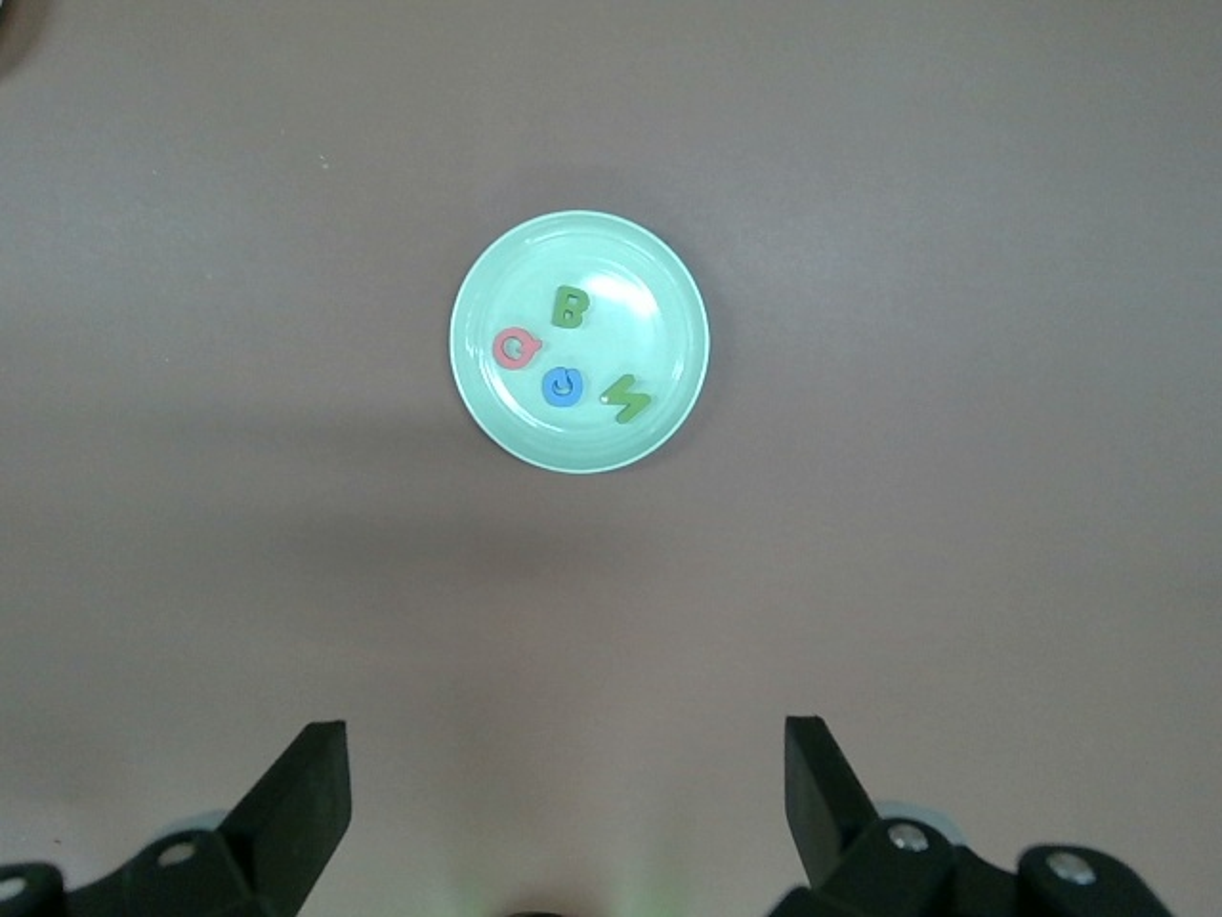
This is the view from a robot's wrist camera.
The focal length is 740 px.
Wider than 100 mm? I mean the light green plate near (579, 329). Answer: yes
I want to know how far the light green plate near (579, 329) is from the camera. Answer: 581 mm
